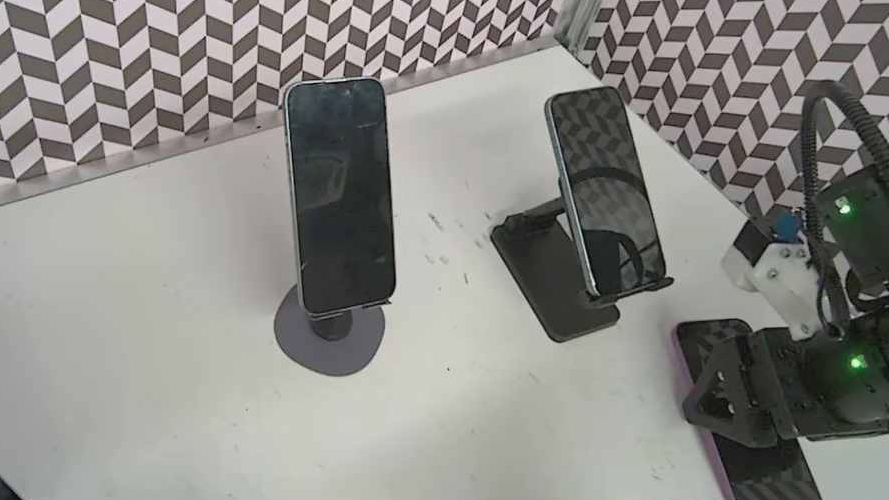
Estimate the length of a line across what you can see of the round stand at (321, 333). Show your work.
Physical size ≈ 8.1 cm
Edge pixels: (274, 322), (378, 347)
Size in the image = √((378 − 274)² + (347 − 322)²) = 107 px
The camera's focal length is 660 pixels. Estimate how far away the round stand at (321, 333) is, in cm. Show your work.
Depth = focal length × physical size ÷ size in the image = 660 × 8.1 ÷ 107 = 50.0 cm
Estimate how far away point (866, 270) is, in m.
0.39
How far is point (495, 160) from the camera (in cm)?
67.5
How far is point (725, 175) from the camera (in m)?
0.77
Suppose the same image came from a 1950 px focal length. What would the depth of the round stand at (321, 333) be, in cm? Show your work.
Depth = focal length × physical size ÷ size in the image = 1950 × 8.1 ÷ 107 = 147.6 cm
